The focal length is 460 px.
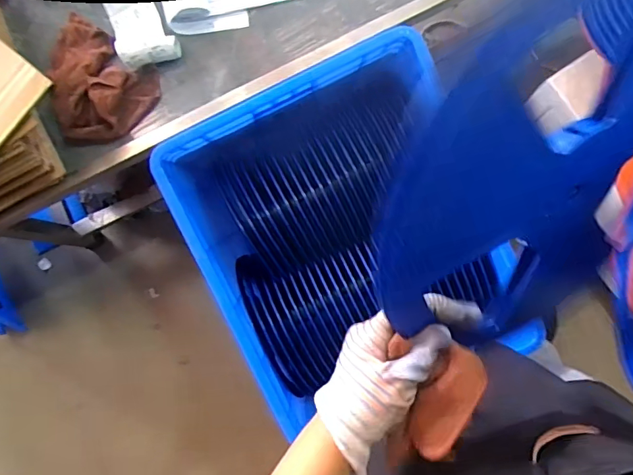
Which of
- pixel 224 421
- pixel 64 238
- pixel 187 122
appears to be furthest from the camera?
pixel 224 421

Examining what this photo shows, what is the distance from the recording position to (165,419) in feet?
4.349

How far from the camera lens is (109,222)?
45.83 inches

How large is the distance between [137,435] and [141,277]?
47.6 centimetres

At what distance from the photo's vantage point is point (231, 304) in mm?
790

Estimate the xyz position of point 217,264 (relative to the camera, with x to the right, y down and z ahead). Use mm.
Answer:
(-170, 46, 792)

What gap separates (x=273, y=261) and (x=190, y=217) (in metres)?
0.171

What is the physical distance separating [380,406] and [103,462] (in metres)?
1.324

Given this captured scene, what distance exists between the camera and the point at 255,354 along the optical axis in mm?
800

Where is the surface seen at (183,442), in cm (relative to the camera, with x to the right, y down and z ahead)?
(-40.4, 62.2, 140.0)

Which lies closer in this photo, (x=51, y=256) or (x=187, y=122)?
(x=187, y=122)

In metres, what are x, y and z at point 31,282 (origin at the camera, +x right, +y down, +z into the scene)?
(-0.777, 0.124, 1.259)

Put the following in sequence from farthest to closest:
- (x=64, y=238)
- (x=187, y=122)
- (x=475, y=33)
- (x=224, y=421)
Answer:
(x=224, y=421), (x=64, y=238), (x=187, y=122), (x=475, y=33)

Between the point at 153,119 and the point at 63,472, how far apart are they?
1.108 m

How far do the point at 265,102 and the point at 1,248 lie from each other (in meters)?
0.916

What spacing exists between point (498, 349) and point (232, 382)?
0.930 m

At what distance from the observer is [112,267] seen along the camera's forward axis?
1.252 m

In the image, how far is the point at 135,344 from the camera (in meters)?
1.245

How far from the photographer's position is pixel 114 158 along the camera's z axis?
2.714 ft

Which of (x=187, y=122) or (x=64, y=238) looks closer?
(x=187, y=122)

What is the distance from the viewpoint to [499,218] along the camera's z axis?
13.31 inches

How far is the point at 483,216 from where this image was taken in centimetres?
33.9

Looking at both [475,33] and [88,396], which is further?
[88,396]
